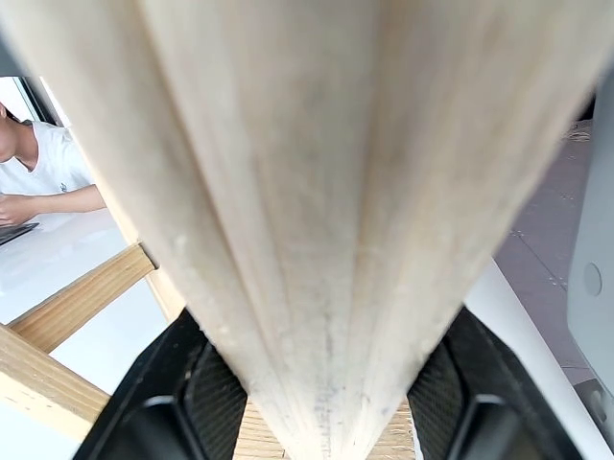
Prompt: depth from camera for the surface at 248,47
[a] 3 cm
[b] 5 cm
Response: [a]

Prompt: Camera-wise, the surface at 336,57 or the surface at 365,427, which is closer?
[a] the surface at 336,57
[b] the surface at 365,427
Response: [a]

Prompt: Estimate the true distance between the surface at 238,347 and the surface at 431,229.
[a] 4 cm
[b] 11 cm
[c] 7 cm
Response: [a]

